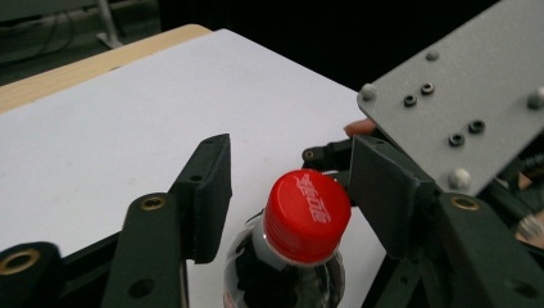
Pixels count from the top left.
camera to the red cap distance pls About 0.102 m from the camera.
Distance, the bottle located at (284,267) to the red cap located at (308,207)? Around 0.029 m, point to point.
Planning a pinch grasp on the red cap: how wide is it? Maybe 0.029 m.
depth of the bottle Around 0.112 m.
